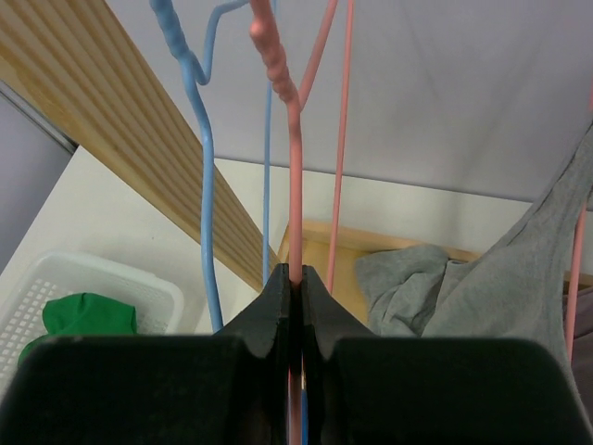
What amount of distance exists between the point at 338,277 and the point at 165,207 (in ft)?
1.33

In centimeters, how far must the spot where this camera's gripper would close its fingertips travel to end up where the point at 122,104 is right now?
10.2

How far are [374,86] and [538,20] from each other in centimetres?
17.6

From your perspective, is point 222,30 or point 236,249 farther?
point 222,30

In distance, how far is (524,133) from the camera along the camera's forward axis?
46.4cm

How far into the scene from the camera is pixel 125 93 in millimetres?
152

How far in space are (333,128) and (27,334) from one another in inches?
21.87

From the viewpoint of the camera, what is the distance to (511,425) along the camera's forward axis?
29 millimetres

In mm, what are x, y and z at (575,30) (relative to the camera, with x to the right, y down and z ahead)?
(255, -182, 333)

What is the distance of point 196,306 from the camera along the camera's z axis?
23.26 inches

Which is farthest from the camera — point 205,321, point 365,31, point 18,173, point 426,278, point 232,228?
point 18,173

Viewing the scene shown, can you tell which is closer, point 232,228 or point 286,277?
point 286,277

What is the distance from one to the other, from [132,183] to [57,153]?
0.76 metres

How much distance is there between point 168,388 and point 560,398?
0.03m

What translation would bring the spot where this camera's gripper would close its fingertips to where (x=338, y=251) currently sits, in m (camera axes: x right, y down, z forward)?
(0.064, 0.022, 0.444)

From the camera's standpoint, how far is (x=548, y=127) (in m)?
0.45

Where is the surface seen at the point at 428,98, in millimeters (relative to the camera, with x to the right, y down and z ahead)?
(160, -159, 450)

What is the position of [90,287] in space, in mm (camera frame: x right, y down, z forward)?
(-348, 102, 596)

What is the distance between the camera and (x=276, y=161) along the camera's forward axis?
68.3cm

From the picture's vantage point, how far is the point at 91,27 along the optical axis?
0.13m

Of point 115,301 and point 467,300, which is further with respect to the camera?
point 115,301

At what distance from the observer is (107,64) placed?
0.460 ft

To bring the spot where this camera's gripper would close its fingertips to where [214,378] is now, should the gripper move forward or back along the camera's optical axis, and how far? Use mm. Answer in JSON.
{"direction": "back", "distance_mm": 118}

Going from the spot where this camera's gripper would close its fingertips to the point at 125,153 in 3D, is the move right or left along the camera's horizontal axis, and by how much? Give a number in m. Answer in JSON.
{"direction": "left", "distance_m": 0.076}

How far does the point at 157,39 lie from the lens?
1.538 ft

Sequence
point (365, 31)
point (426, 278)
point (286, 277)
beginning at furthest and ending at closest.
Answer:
1. point (426, 278)
2. point (365, 31)
3. point (286, 277)

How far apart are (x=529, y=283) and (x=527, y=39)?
0.26m
